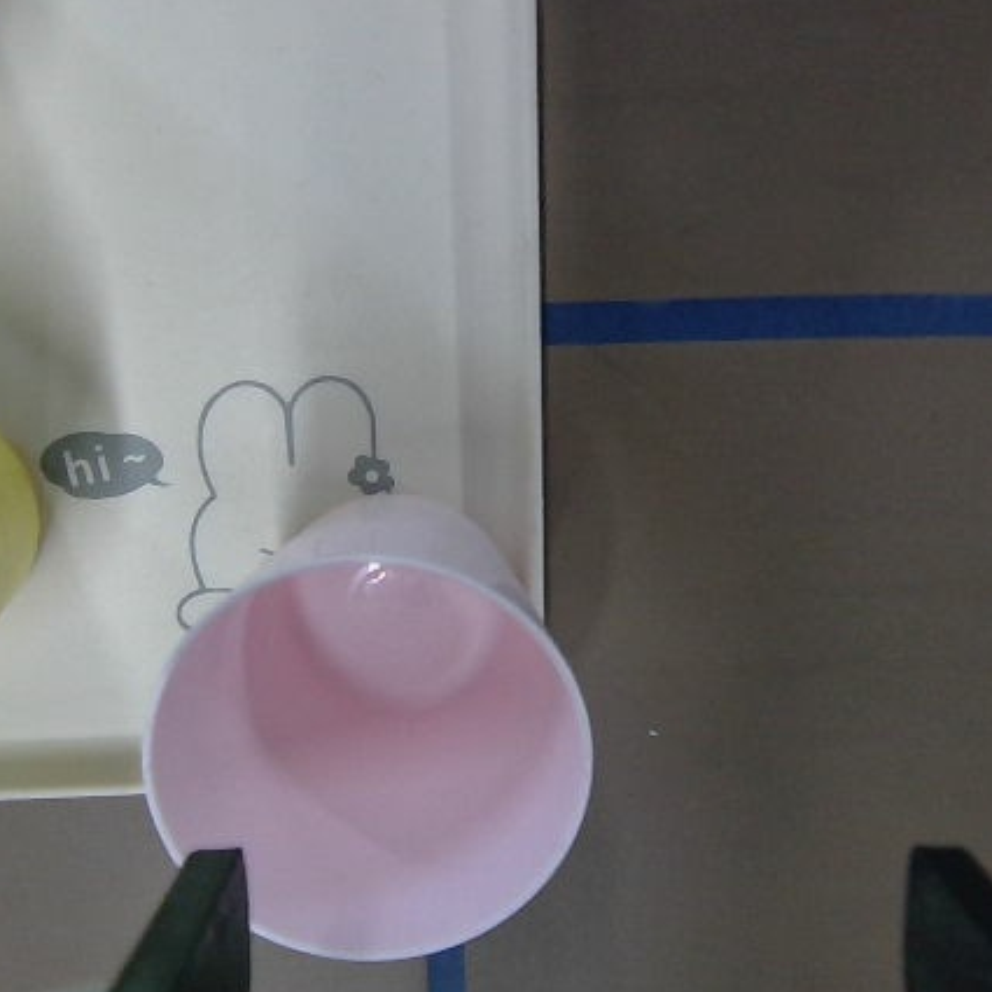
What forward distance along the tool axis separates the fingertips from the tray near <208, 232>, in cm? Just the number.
9.6
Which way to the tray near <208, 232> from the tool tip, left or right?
left
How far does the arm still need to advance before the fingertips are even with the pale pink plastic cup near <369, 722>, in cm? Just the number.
10.4
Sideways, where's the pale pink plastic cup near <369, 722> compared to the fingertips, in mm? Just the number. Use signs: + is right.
-46
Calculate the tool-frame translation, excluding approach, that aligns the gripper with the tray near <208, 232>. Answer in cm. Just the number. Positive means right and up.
[-8.0, 10.3]
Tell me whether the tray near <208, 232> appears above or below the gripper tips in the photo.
above
